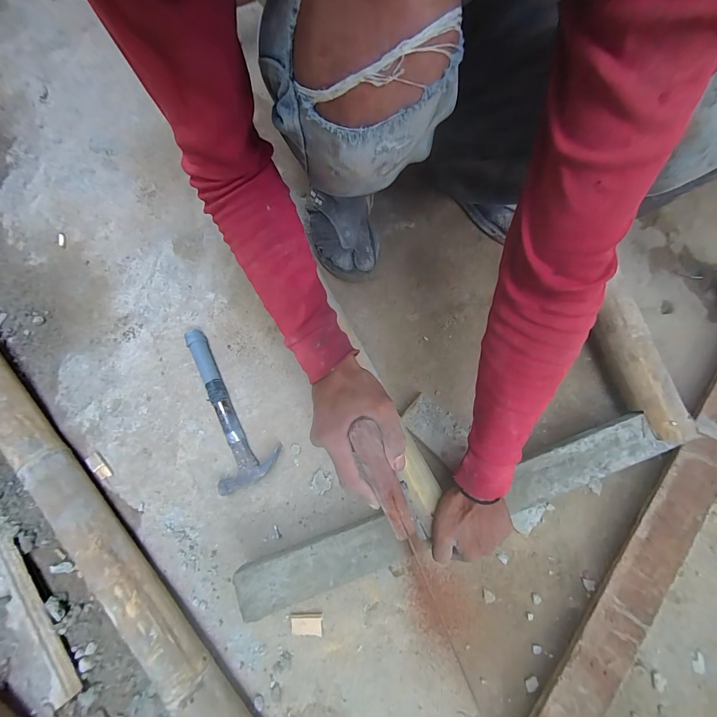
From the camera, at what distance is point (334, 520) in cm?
49.9

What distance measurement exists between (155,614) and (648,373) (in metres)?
0.779

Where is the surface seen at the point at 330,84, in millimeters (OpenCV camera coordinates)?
(-16, -160, 183)

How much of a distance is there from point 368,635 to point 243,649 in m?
0.188

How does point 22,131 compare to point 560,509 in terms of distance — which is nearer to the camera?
point 560,509

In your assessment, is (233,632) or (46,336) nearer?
(233,632)

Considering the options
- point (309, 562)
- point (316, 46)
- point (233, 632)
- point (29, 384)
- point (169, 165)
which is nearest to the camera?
point (316, 46)

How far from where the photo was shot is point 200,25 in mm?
203

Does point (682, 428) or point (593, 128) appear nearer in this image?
point (593, 128)

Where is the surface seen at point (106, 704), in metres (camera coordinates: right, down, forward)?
(-0.374, 0.514, 0.466)

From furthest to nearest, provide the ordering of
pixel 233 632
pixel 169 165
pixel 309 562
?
pixel 169 165 > pixel 233 632 > pixel 309 562

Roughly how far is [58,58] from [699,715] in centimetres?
164.0

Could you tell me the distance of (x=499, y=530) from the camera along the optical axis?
398 millimetres

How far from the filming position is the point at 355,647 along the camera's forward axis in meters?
0.460

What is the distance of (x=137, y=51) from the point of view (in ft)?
0.727

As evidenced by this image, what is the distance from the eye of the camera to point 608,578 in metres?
0.453

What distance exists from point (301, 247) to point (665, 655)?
2.459 feet

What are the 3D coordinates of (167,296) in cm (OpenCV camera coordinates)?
(-35.3, -11.4, 57.8)

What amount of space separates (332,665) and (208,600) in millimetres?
208

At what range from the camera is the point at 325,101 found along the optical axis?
0.193 metres

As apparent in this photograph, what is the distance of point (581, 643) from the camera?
0.429 m

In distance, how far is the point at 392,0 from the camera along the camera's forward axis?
16.6 centimetres

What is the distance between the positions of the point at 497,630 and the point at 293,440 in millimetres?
417
